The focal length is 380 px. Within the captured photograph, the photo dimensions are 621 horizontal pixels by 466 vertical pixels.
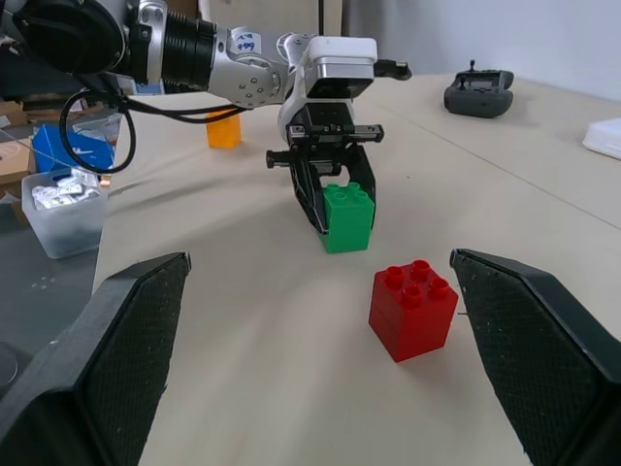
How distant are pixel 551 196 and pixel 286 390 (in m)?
0.31

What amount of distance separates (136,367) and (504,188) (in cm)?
37.5

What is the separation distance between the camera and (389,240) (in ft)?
0.95

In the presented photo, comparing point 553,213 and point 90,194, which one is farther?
point 90,194

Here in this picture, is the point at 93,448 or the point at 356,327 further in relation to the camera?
the point at 356,327

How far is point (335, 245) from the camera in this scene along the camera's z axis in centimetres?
27.1

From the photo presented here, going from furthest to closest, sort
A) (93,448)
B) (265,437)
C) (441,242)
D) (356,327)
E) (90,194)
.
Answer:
(90,194) → (441,242) → (356,327) → (265,437) → (93,448)

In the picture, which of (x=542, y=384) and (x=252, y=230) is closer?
(x=542, y=384)

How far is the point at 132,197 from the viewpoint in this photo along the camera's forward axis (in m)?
0.35

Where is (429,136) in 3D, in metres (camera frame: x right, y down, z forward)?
(0.161, -0.122, 0.490)

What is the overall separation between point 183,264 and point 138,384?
33 mm

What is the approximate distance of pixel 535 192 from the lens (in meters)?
0.36

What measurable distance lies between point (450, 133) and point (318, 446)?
449 mm

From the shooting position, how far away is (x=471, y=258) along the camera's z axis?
94 mm

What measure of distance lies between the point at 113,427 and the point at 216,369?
13.8 centimetres

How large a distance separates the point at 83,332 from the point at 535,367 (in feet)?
0.26

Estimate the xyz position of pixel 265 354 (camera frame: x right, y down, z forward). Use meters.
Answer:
(-0.021, 0.065, 0.201)

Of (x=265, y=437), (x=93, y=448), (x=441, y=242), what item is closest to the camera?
(x=93, y=448)

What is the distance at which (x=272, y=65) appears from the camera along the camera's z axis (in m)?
0.33

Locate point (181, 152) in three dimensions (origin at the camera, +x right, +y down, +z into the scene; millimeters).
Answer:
(-140, -89, 435)

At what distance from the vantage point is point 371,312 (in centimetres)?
21.3

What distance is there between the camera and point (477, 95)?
55.6cm

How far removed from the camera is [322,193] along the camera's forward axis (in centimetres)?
27.8
